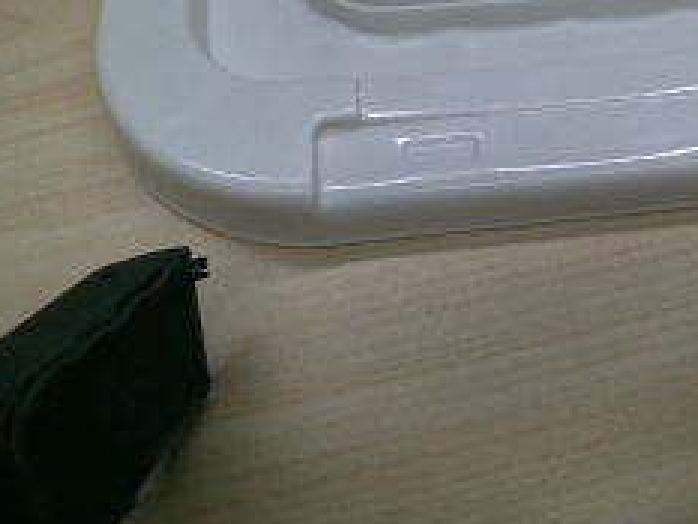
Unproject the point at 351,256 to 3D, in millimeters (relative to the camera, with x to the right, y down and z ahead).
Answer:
(1, -1, 108)

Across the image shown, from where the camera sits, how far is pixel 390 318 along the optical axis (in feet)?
0.336

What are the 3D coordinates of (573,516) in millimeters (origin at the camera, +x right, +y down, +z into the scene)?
(31, 35, 86)

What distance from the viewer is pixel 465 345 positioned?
0.323ft

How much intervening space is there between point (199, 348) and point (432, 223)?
40mm

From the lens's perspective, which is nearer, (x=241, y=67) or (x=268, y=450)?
(x=268, y=450)

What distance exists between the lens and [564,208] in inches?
3.93

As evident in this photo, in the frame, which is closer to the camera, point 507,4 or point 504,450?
point 504,450

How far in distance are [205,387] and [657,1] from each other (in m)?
0.101

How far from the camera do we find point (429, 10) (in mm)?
114

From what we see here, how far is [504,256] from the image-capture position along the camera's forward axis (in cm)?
10.4

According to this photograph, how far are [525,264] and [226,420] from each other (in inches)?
2.02

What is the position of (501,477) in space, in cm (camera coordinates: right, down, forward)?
(2.1, 3.0, 9.0)

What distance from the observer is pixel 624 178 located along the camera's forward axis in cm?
9.6

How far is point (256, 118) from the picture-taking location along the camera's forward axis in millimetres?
107

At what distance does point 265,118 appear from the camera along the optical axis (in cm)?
10.7

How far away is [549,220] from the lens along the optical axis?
0.103 m

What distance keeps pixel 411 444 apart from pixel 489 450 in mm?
11

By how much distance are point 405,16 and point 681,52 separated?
4.9 centimetres
